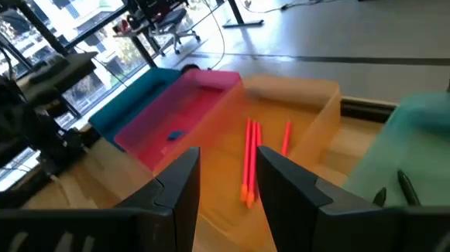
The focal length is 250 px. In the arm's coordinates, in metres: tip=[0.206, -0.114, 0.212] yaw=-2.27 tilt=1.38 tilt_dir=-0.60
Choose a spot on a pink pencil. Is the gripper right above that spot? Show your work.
Pink pencil: at (249, 121)
Spot straight below the gripper: below the picture
Gap right in the picture: about -0.028 m
Gap up in the picture: about 0.311 m
Picture right, in the arm's axes = (cos(yaw), sin(yaw)) = (cos(-2.27), sin(-2.27)) = (-0.644, -0.765)
Picture up, in the arm's axes = (-sin(yaw), cos(yaw)) = (0.765, -0.644)
Move = gap right * picture right + gap up * picture up = -0.028 * (-0.644, -0.765) + 0.311 * (0.765, -0.644) = (0.256, -0.179) m
Target = tip + move = (0.206, -0.114) + (0.256, -0.179) = (0.462, -0.293) m
Distance to move = sqrt(0.256^2 + (-0.179)^2) = 0.312 m
Lined up (within 0.02 m)? 0.312 >= 0.02, so no
